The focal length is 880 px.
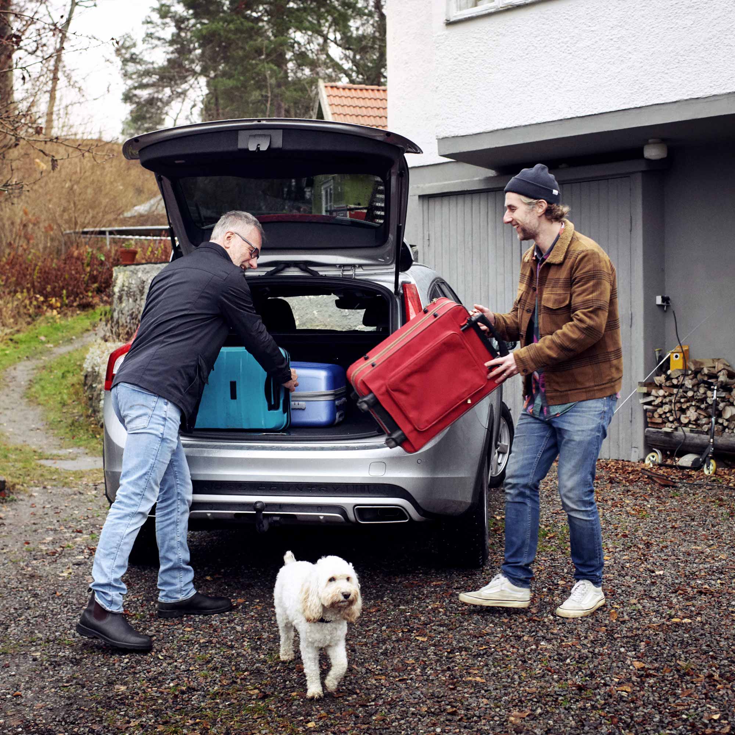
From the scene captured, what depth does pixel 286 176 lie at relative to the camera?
5.12m

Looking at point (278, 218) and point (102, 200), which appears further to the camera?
point (102, 200)

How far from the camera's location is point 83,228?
20297mm

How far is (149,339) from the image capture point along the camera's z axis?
4164 millimetres

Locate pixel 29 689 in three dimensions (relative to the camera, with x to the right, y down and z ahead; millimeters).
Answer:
(-1344, 1281, 3510)

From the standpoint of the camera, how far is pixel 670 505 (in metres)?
6.64

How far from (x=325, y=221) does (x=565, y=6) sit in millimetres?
4106

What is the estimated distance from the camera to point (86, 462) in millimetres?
9008

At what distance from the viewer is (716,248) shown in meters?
8.02

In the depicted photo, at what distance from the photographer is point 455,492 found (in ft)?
13.9

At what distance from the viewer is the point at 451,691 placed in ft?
11.1

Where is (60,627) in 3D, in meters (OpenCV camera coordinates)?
(-1.48, 1.25, 4.26)

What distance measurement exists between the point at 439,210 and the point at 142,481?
6.63 meters

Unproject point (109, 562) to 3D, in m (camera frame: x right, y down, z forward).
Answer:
(-1.14, 0.86, 3.90)

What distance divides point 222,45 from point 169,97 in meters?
3.14

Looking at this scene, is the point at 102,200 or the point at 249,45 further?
the point at 249,45

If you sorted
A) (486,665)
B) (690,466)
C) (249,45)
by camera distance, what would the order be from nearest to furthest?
(486,665)
(690,466)
(249,45)

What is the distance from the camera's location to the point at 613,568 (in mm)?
4961

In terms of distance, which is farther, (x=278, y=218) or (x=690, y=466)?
(x=690, y=466)

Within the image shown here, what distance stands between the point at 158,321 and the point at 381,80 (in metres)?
26.3

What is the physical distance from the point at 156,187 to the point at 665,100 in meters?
24.5

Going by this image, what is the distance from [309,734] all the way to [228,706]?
0.40m

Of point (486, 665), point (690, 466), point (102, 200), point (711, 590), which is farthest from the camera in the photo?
point (102, 200)
